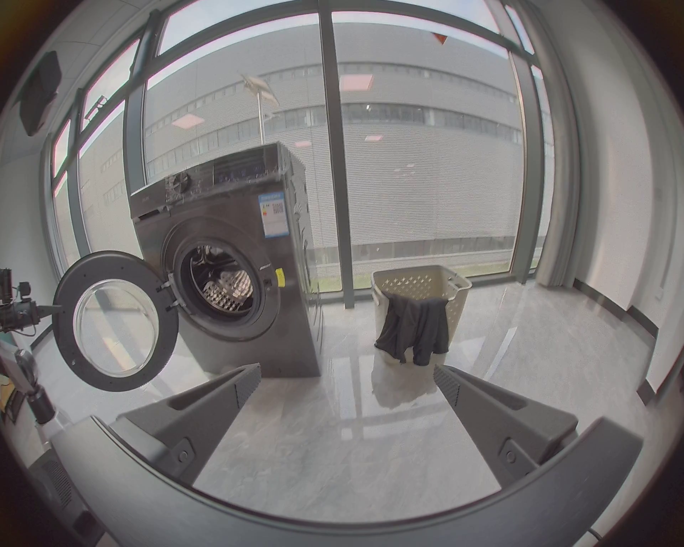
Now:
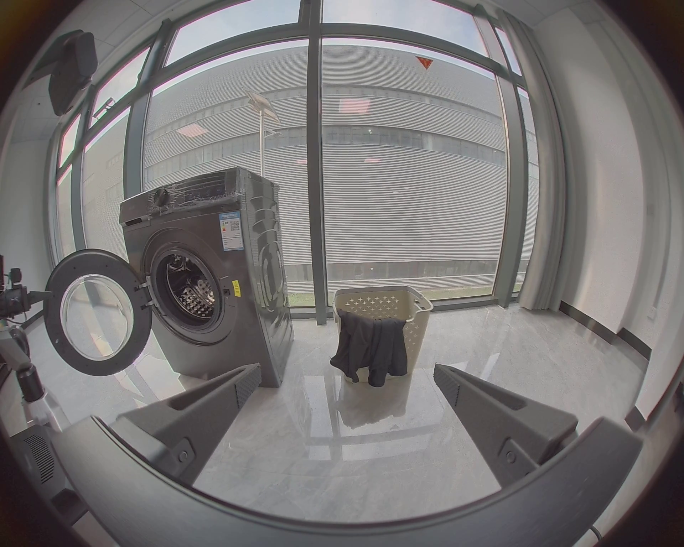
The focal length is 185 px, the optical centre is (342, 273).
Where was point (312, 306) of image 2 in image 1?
[339, 289]
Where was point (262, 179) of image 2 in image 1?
[293, 158]
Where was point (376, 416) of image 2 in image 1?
[420, 394]
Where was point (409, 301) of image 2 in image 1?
[442, 280]
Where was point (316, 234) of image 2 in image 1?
[342, 215]
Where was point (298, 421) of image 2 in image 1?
[347, 408]
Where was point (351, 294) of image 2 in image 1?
[386, 275]
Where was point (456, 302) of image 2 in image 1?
[476, 279]
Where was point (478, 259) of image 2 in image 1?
[495, 235]
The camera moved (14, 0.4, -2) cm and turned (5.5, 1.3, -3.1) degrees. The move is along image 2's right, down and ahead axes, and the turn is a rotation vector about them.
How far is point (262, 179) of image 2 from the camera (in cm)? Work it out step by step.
Match in image 1: (293, 158)
Lens distortion: too large to triangulate
Depth ≈ 59.9 cm
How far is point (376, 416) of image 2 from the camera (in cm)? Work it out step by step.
Match in image 1: (420, 394)
Lens distortion: too large to triangulate
Depth ≈ 58.0 cm
